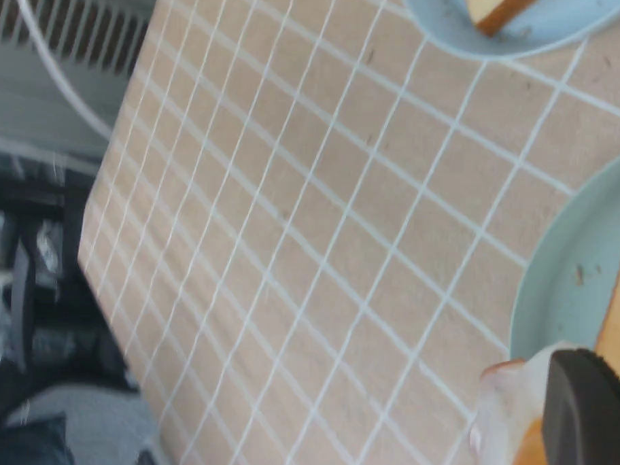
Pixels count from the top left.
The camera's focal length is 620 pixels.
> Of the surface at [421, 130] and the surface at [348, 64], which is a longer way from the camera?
The surface at [348, 64].
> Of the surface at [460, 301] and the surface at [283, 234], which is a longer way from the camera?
The surface at [283, 234].
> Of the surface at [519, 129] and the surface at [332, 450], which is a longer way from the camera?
The surface at [332, 450].
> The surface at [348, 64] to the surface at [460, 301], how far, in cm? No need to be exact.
~19 cm.
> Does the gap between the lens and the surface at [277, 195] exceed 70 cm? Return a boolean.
False
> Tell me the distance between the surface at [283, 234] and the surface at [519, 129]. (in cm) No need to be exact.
~20 cm.
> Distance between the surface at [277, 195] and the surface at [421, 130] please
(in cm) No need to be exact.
~14 cm.
